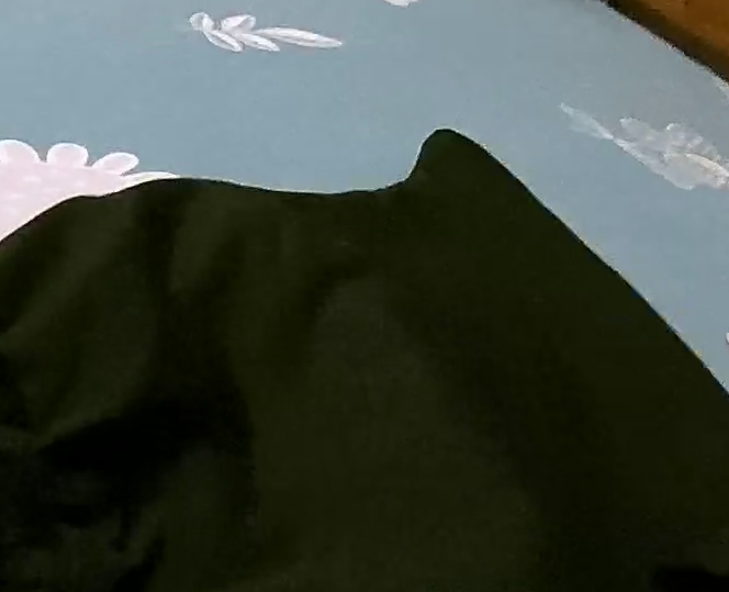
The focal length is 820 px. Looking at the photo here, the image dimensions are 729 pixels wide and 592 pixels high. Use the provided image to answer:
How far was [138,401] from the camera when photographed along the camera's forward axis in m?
0.201

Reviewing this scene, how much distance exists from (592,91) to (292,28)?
29.3cm

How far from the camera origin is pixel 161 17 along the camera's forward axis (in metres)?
0.558

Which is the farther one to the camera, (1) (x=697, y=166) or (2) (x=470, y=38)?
(2) (x=470, y=38)

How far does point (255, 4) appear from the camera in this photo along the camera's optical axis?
64.0 centimetres

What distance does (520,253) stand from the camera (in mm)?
357

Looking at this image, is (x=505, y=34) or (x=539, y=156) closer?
(x=539, y=156)

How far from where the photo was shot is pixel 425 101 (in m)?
0.554

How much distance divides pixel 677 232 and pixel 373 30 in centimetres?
30.9

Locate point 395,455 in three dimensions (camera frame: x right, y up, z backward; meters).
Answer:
(0.009, -0.045, -0.227)

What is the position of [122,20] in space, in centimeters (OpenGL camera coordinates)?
(-16.6, 19.9, -53.4)

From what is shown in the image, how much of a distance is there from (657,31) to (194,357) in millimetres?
1140

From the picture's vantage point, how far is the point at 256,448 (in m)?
0.215

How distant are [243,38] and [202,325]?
384 millimetres

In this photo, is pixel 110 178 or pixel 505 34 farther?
pixel 505 34

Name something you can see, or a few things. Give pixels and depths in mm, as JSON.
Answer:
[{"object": "blue flowered bed sheet", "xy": [20, 20], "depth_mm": 497}, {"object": "black garment", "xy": [264, 424], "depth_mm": 220}]

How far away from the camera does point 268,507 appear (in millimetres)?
203

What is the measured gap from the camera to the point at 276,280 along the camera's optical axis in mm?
261
